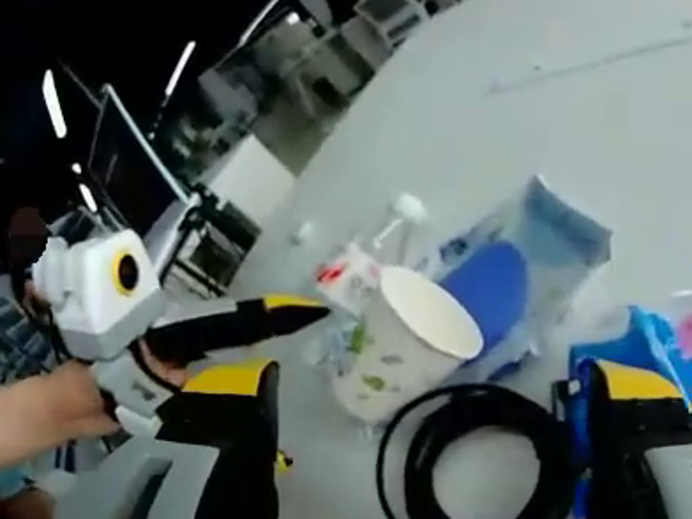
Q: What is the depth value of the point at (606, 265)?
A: roughly 18.7 cm
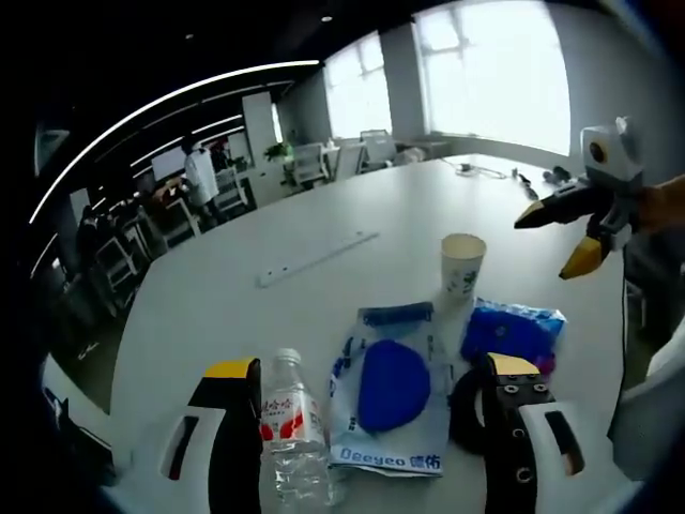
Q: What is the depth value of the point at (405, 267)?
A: roughly 40.8 cm
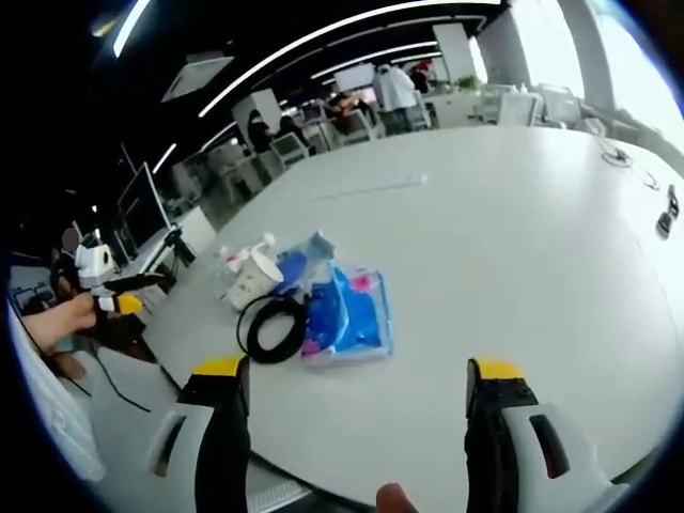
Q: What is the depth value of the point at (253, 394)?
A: roughly 22.9 cm
